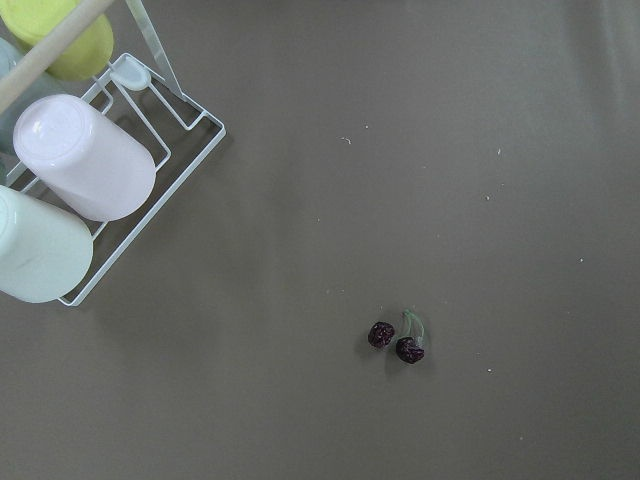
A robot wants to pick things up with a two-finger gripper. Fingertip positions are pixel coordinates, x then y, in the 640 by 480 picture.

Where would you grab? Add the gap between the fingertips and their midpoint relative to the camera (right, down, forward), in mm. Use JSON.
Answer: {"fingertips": [[120, 113], [161, 74]], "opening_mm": 42, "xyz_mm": [-133, -111, 345]}

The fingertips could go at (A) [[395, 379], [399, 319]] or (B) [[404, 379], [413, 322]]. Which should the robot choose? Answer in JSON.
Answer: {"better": "B", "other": "blocked"}

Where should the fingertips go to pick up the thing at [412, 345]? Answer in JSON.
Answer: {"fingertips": [[404, 374], [409, 326]]}

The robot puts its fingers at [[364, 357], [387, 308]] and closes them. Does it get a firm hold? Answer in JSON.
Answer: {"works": true}

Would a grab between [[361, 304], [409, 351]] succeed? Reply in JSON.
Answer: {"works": false, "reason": "blocked"}

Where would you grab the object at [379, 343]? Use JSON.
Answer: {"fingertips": [[368, 369], [388, 300]]}

